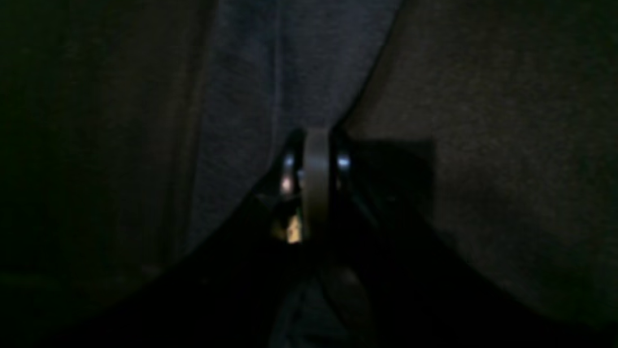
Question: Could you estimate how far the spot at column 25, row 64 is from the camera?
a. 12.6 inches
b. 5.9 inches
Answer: b

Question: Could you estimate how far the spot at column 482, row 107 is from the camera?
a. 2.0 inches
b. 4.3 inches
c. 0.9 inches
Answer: b

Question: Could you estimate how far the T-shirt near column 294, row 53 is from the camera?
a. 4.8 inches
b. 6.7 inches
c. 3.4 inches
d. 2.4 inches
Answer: a

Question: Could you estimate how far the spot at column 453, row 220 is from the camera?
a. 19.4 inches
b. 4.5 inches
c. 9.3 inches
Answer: b

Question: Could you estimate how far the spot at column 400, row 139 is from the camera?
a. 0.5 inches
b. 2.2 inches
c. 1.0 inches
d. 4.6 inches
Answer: d

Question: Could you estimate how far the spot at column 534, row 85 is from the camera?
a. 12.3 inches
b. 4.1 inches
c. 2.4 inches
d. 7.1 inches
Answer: b

